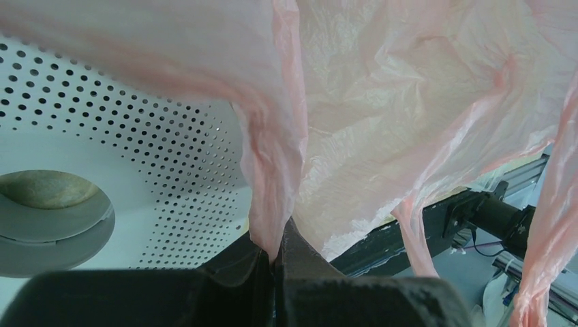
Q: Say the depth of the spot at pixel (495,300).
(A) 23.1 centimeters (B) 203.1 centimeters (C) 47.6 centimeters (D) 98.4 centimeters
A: D
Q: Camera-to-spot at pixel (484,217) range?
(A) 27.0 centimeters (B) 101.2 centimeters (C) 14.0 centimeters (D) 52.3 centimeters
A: D
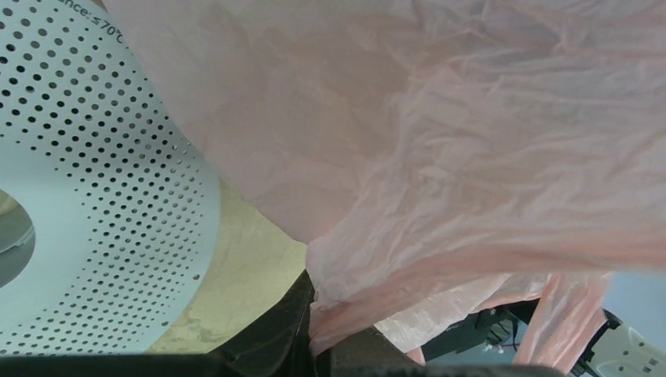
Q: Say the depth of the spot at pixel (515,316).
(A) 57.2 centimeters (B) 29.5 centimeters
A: A
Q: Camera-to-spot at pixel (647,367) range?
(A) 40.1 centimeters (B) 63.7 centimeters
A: A
